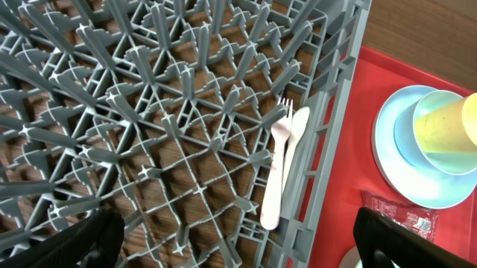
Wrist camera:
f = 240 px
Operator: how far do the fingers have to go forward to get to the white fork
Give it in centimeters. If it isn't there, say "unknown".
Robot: Approx. 17.0 cm
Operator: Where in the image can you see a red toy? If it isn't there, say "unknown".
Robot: unknown
